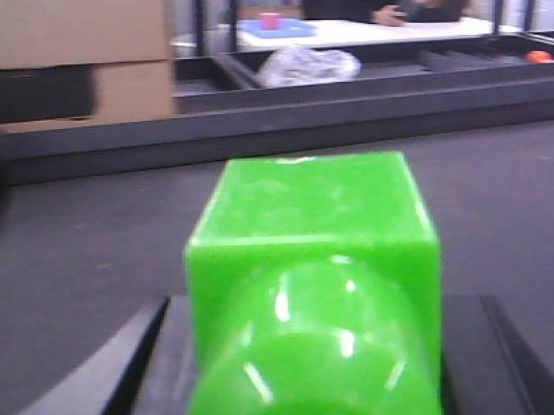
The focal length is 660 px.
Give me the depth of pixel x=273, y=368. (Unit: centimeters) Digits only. 8.3
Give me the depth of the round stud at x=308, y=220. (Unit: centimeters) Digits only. 10.1
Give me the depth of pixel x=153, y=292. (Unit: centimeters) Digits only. 72.1
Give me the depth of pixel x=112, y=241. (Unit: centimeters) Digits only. 83.7
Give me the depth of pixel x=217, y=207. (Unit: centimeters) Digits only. 10.8
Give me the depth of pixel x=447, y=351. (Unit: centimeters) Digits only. 9.9
